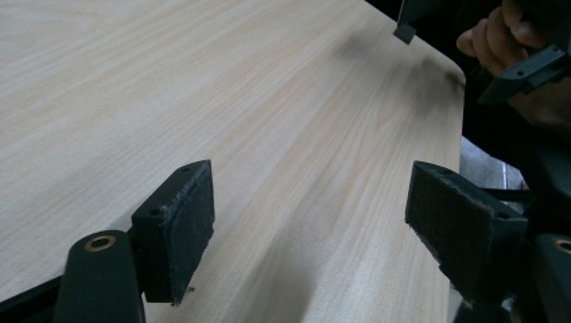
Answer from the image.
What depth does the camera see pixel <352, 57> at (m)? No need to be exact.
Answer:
0.25 m
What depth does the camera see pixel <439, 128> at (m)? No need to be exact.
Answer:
0.24 m
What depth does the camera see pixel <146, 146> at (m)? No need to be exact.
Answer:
0.13 m
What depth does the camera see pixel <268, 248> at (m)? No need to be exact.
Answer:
0.12 m
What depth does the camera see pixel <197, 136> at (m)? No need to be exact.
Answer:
0.14 m
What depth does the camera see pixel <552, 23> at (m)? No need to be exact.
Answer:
0.19 m
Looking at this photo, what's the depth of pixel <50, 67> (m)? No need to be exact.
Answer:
0.13 m
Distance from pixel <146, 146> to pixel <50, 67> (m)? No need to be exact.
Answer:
0.06 m
